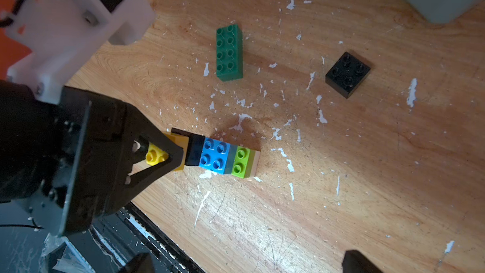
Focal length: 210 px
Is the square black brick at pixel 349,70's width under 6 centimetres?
yes

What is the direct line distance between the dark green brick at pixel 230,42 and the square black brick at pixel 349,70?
15.0 centimetres

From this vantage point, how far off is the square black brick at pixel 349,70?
22.0 centimetres

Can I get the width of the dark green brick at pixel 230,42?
3.4 centimetres

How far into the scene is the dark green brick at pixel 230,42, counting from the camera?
27.2 centimetres

